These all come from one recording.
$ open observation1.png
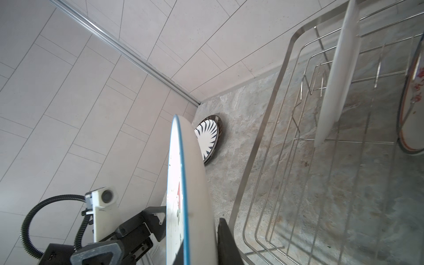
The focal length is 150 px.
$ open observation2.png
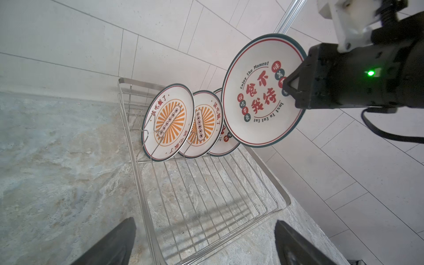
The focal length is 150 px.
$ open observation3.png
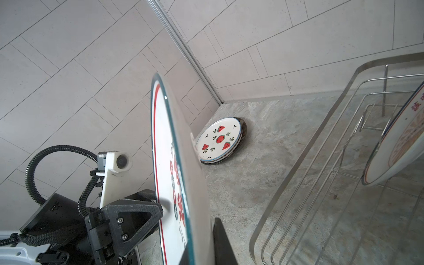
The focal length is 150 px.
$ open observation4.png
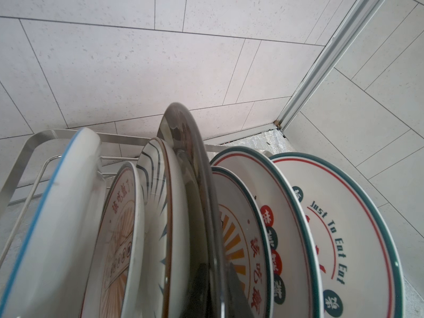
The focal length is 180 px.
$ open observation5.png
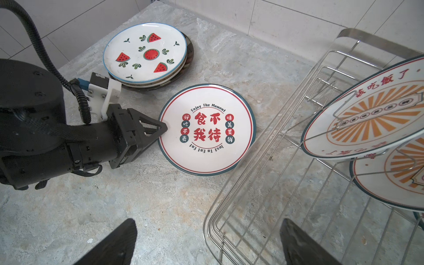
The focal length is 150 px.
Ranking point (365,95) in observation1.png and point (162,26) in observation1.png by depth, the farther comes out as point (162,26) in observation1.png.
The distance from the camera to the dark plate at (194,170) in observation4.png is 9.1 cm.
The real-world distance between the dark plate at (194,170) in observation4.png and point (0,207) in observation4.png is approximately 18.6 cm.
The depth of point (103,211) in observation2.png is 25.8 cm.
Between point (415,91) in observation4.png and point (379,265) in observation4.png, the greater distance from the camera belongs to point (415,91) in observation4.png.
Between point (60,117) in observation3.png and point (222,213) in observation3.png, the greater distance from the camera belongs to point (60,117) in observation3.png.
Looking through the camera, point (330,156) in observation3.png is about 32.9 cm away.
